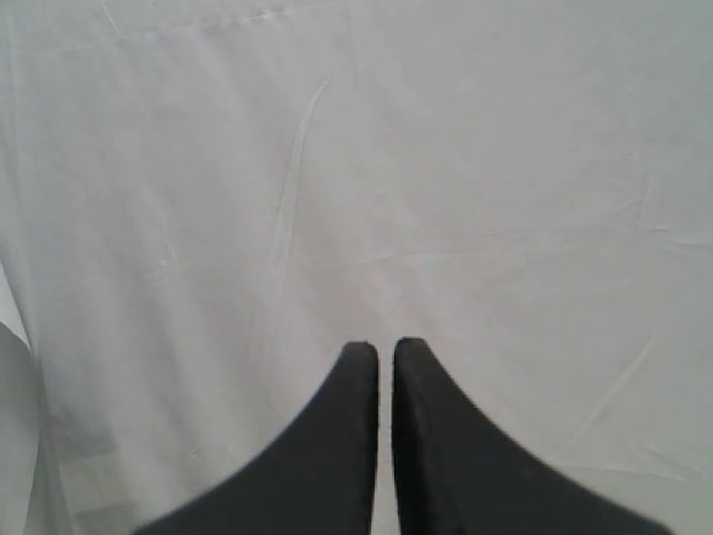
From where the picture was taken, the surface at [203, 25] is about 78.4 centimeters away.
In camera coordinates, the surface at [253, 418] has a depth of 81.0 centimeters.
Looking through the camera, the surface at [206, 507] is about 6.2 centimeters away.
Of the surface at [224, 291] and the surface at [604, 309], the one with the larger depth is the surface at [224, 291].
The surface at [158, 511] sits 86.2 centimeters from the camera.
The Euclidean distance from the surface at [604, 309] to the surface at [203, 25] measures 61.3 centimeters.
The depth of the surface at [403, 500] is 10.3 centimeters.
